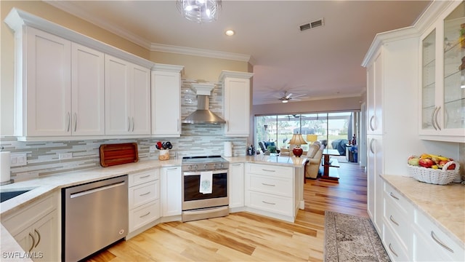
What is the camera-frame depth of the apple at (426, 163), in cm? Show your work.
Edge pixels: (418, 163), (434, 163)
Real size across the line of sight ≈ 14.5 cm
Apparent size = 434 - 418 = 16 px
Focal length ≈ 180 px
Distance = focal length × real size / apparent size = 180 × 14.5 / 16 = 163.1 cm
